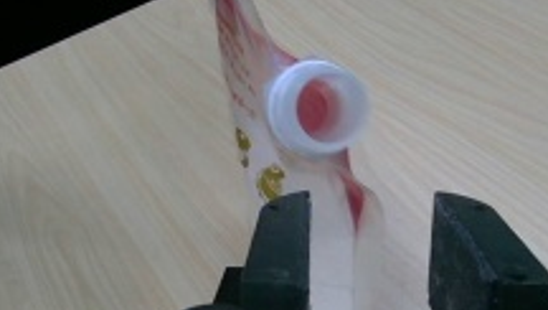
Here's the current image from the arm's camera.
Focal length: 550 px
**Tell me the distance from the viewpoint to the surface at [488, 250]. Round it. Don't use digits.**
eight centimetres

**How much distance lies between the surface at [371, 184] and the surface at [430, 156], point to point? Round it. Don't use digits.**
four centimetres

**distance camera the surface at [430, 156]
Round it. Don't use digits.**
thirty-five centimetres

